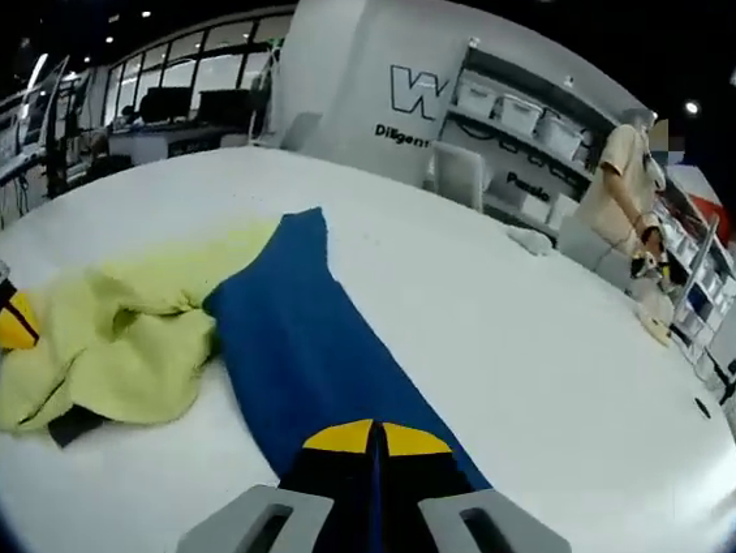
the spot at pixel (374,363) distance to camera ... 19.8cm
the spot at pixel (317,218) distance to camera ... 32.7cm
the spot at pixel (476,128) distance to camera ... 210.1cm
the spot at pixel (330,347) distance to camera ... 19.6cm
the spot at pixel (245,158) distance to camera ... 75.1cm
